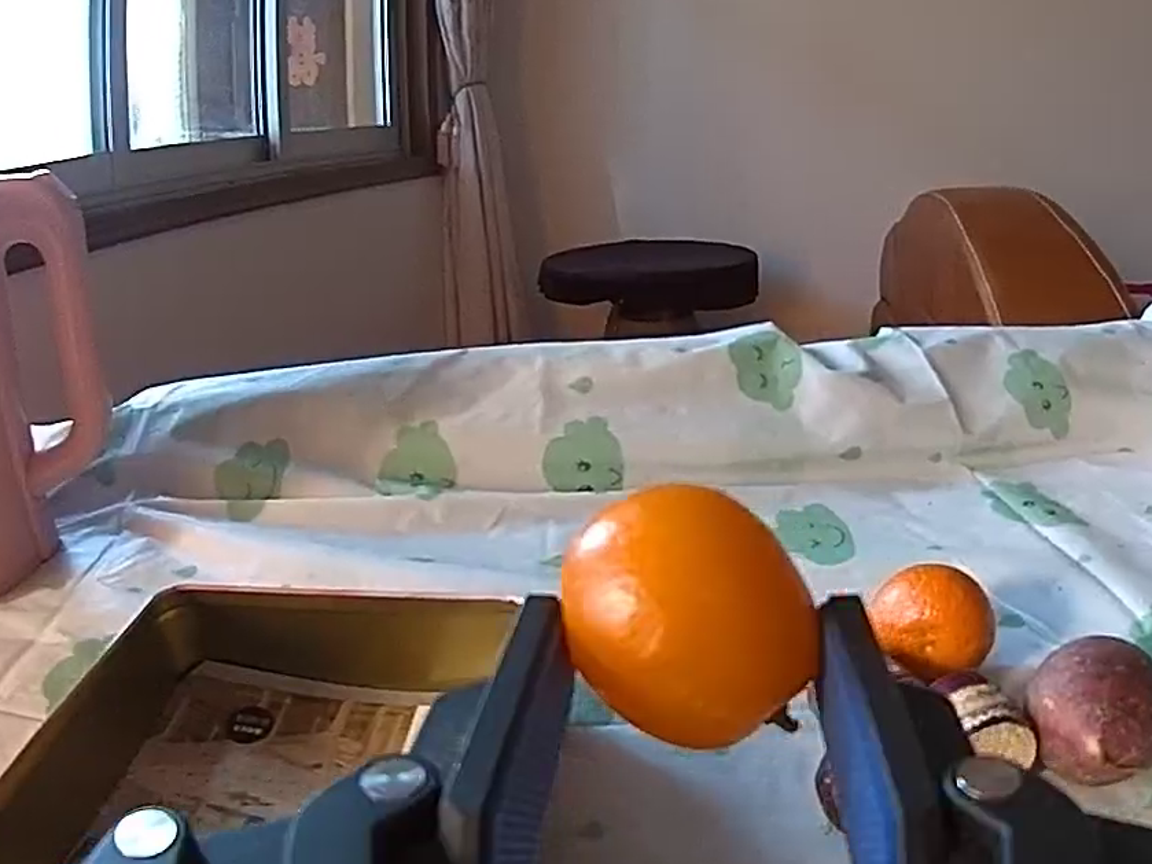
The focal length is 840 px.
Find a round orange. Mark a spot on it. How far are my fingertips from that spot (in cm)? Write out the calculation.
Where the fingertips would meet: pixel (689, 626), depth ≈ 13.1 cm
Round orange: pixel (688, 617), depth ≈ 10.4 cm
Ahead = object depth − fingertip depth = 10.4 − 13.1 = -2.7 cm
Right of the fingertips ≈ 0.0 cm
Down from the fingertips ≈ -0.8 cm
Straight-line distance = √(ahead² + right² + down²) = √((-2.7)² + 0.0² + (-0.8)²) = 2.8 cm
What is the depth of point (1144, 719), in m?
0.212
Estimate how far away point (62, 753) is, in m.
0.187
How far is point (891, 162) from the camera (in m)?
2.432
